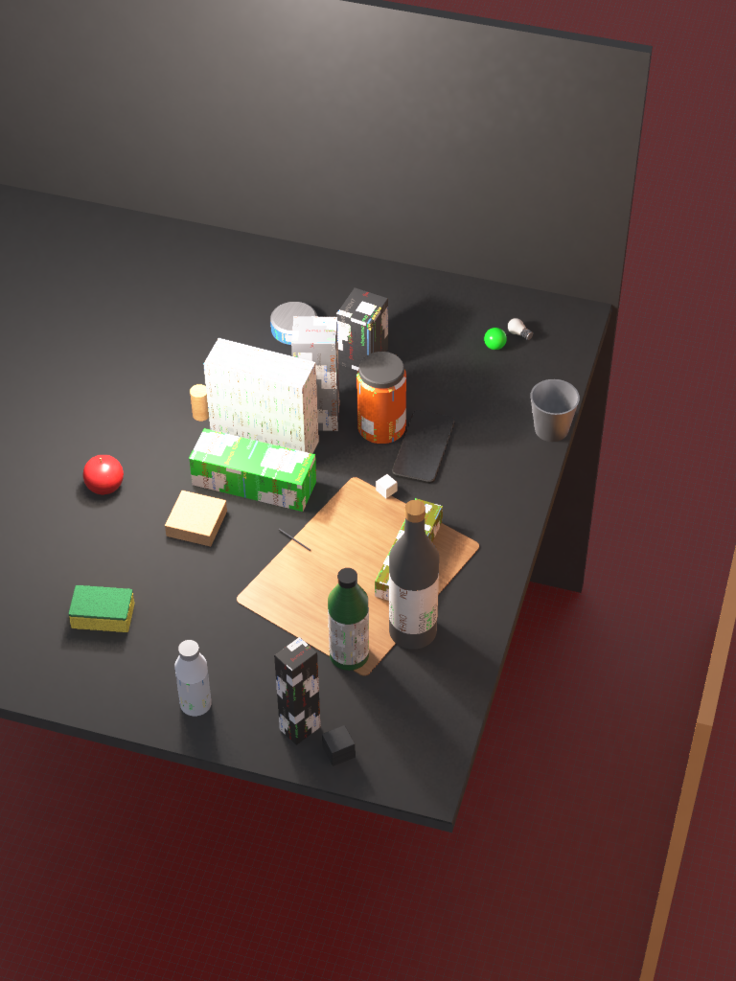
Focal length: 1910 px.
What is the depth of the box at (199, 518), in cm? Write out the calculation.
Physical size ≈ 8.4 cm
Endpoints: (172, 512), (220, 524)
Apparent size = √((220 - 172)² + (524 - 512)²) = 49 px
Depth = focal length × physical size / apparent size = 1910 × 8.4 / 49 = 327.4 cm
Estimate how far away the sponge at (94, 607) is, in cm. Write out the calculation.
Physical size ≈ 10.0 cm
Endpoints: (70, 606), (133, 610)
Apparent size = √((133 - 70)² + (610 - 606)²) = 63 px
Depth = focal length × physical size / apparent size = 1910 × 10.0 / 63 = 303.2 cm
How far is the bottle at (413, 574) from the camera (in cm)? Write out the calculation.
Physical size ≈ 7.4 cm
Endpoints: (389, 574), (438, 574)
Apparent size = 438 - 389 = 49 px
Depth = focal length × physical size / apparent size = 1910 × 7.4 / 49 = 288.4 cm
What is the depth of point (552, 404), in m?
3.317
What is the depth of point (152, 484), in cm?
324.3
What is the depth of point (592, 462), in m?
3.856
